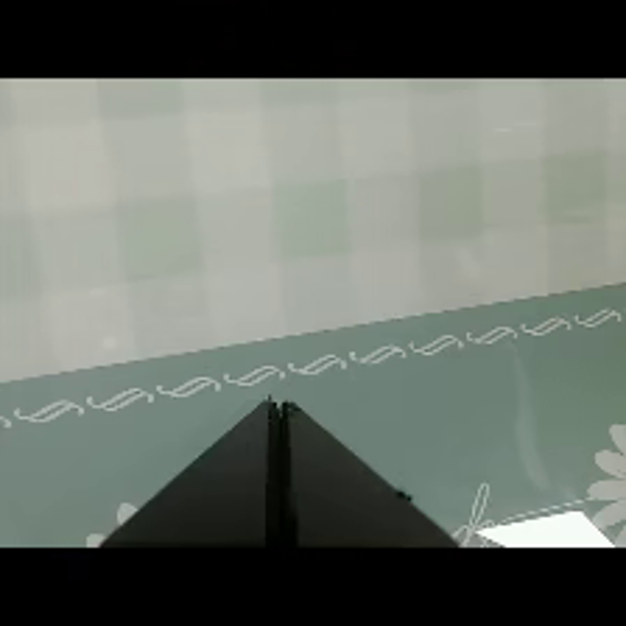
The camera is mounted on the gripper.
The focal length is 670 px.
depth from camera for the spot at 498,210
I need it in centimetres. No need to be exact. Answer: 37 centimetres
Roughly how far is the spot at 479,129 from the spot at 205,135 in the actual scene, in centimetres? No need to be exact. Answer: 15 centimetres
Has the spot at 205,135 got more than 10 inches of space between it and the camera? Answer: yep
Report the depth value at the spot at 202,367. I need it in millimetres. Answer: 347 millimetres
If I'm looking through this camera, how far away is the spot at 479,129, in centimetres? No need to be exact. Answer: 36 centimetres
